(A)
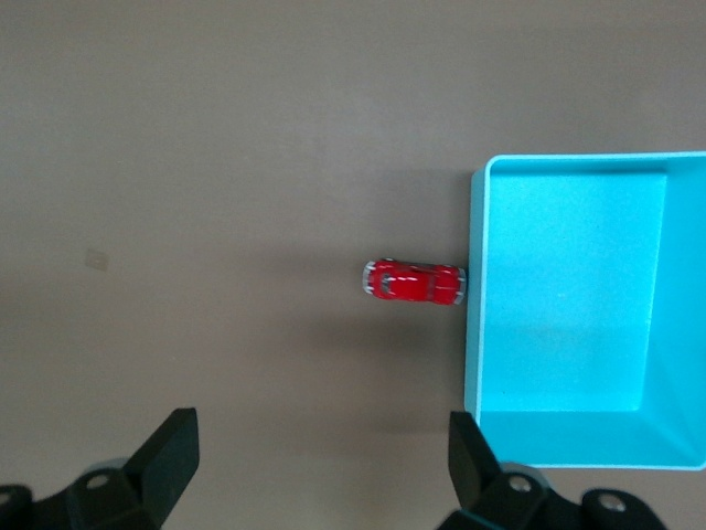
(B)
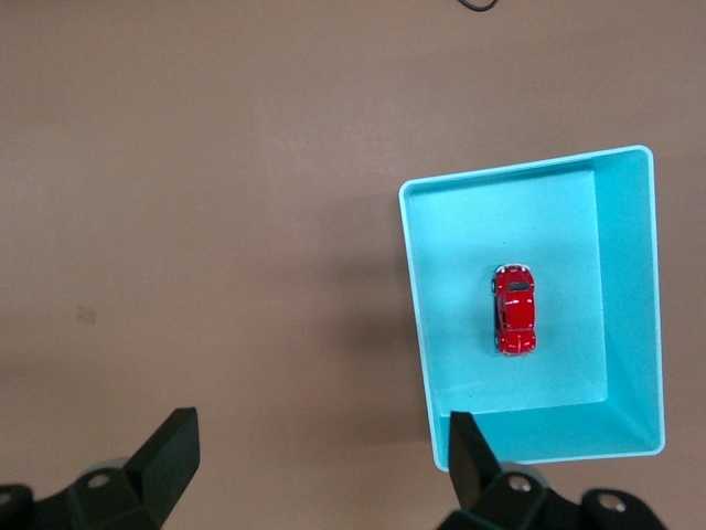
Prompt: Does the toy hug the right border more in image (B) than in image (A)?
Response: Yes

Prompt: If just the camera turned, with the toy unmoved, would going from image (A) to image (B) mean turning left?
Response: Yes

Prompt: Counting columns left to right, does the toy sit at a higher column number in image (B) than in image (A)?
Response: Yes

